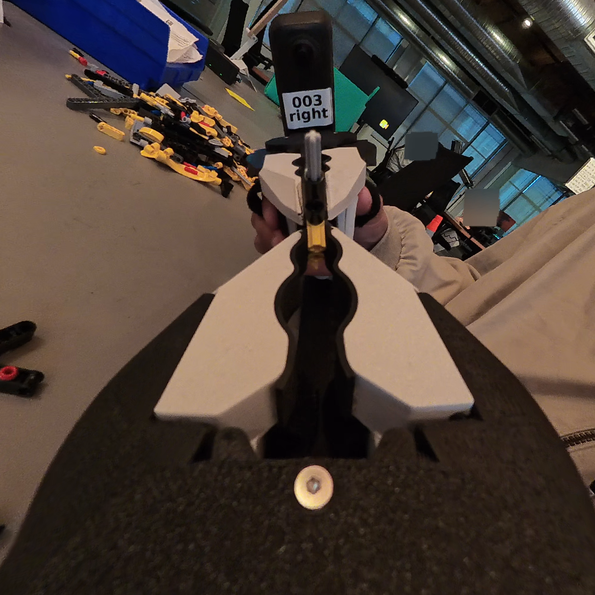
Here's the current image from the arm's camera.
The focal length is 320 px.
(1) What's the length of the vector from the point at (52, 450) to the short yellow plastic connector located at (316, 236)? A rough figure will do.
Solution: About 5 inches.
(2) Depth to the short yellow plastic connector located at (316, 236), please. A rough figure will do.
Solution: I'd say 5 inches.
(3) How big is the depth gap between the blue bin located at (93, 1) and the point at (130, 444)? A rough figure will do.
Solution: The blue bin located at (93, 1) is 14 inches farther back.
